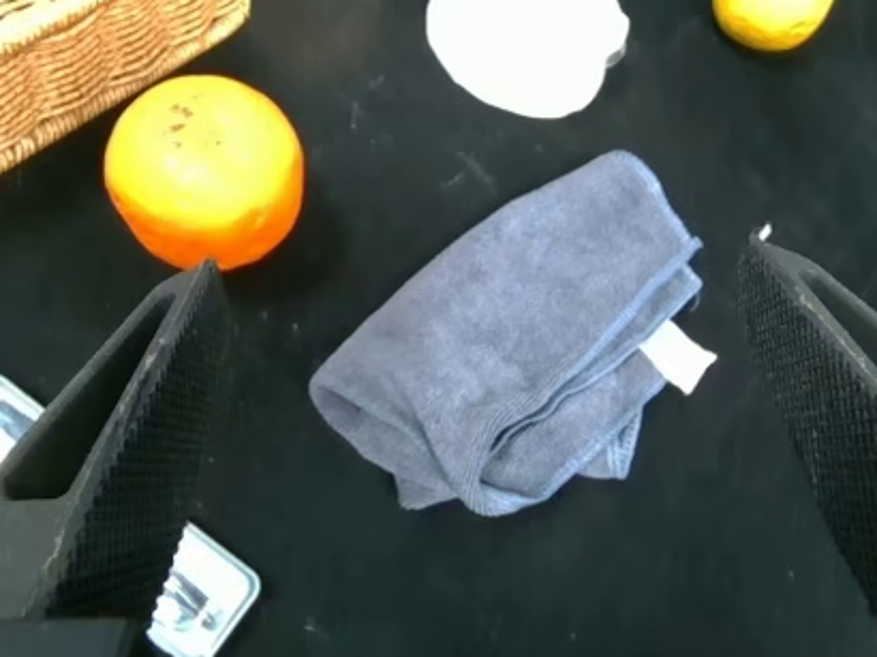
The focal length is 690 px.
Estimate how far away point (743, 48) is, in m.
0.428
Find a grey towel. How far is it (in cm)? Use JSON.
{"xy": [484, 388], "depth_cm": 26.5}
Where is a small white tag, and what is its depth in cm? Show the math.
Pixel: (679, 356)
Edges: (650, 336), (701, 375)
Apparent size = sqrt((701 - 650)**2 + (375 - 336)**2) = 64 px
Real size ~ 2.8 cm
Depth = focal length * real size / apparent size = 690 * 2.8 / 64 = 30.2 cm
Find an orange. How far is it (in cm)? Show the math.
Pixel: (204, 148)
Edges: (105, 172), (302, 172)
Apparent size = 302 - 105 = 197 px
Real size ~ 6.7 cm
Depth = focal length * real size / apparent size = 690 * 6.7 / 197 = 23.5 cm
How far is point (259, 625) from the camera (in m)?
0.243
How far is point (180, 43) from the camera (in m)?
0.309
